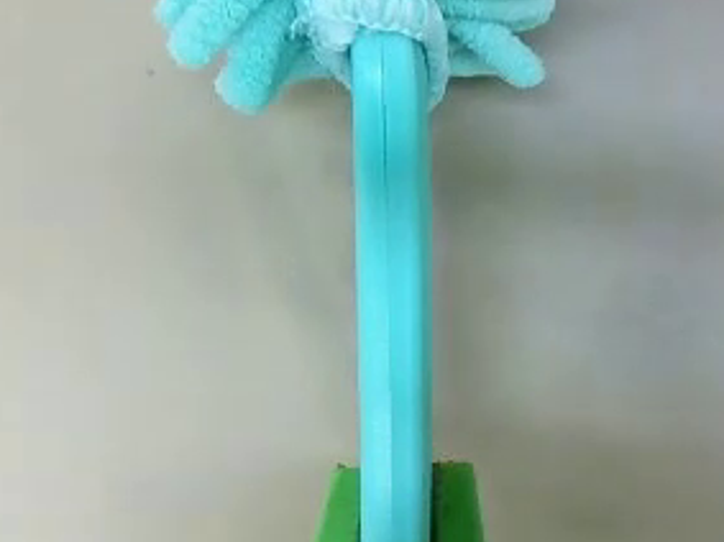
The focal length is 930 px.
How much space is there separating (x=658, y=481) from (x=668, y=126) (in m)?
0.077

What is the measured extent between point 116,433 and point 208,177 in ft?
0.218

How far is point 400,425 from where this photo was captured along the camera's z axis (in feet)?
0.395

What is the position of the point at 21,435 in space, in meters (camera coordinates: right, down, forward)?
(-0.087, 0.043, 0.224)

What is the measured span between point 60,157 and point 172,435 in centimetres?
7.4

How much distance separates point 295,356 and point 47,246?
6.9 centimetres

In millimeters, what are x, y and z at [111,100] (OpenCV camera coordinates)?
(-61, -41, 216)

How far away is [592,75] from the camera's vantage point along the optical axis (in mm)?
191

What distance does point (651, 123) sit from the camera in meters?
0.189

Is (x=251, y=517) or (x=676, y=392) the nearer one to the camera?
(x=676, y=392)

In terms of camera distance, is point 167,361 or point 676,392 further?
point 167,361

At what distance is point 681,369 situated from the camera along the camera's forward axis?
189 millimetres

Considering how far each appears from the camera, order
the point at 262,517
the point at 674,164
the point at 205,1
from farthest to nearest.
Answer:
1. the point at 262,517
2. the point at 674,164
3. the point at 205,1

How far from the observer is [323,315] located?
20.6 centimetres

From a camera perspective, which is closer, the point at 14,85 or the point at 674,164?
the point at 674,164

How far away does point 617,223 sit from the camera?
0.628 feet

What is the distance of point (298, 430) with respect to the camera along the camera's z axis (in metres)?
0.208

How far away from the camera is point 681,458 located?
190 millimetres

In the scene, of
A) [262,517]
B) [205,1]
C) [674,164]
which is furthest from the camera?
[262,517]

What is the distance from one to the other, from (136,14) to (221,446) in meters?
0.105

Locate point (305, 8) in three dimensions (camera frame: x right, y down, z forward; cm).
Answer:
(-0.8, -3.6, 12.4)

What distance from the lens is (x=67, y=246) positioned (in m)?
0.219
